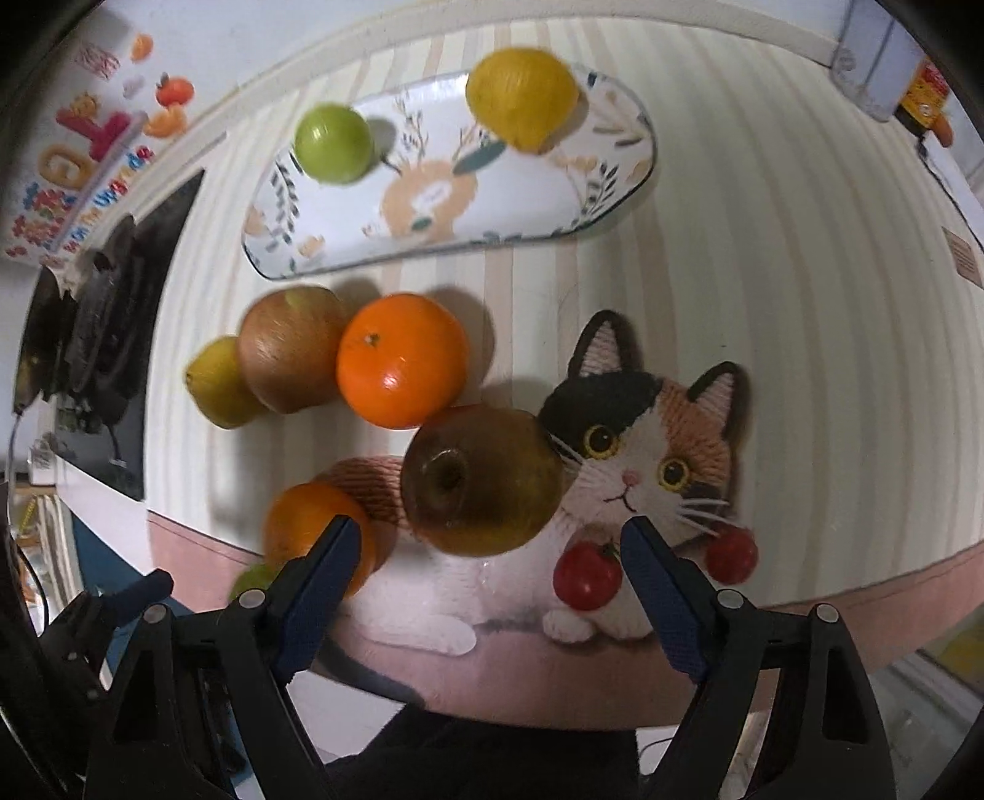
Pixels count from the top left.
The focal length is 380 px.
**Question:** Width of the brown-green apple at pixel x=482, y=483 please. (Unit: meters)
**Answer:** 0.062 m

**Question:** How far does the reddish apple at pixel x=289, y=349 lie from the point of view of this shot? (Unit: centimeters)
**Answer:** 15.5 cm

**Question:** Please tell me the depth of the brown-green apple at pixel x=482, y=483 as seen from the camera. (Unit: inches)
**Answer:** 5.0 in

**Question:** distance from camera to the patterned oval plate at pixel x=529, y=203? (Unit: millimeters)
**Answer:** 182 mm

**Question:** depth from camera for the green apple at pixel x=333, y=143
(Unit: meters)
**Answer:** 0.173 m

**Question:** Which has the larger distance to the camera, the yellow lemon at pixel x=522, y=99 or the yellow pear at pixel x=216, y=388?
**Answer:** the yellow pear

